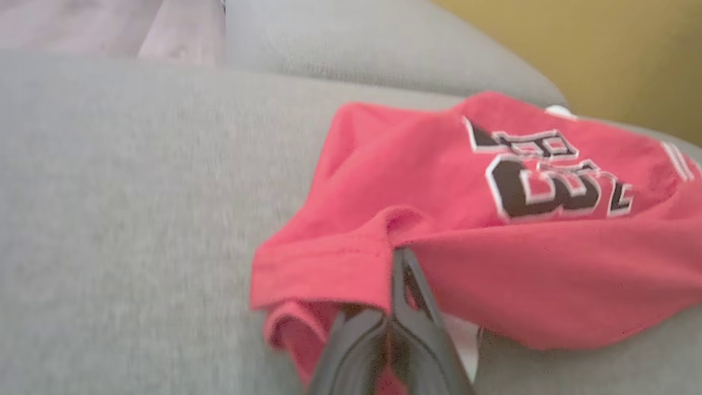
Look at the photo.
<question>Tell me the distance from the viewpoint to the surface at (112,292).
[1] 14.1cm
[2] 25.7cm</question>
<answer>1</answer>
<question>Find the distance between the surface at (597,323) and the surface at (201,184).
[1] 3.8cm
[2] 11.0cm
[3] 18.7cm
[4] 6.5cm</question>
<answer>3</answer>
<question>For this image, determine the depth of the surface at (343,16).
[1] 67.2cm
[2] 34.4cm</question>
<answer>1</answer>
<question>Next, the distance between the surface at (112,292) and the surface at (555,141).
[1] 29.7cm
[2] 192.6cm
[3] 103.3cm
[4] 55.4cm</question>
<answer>1</answer>
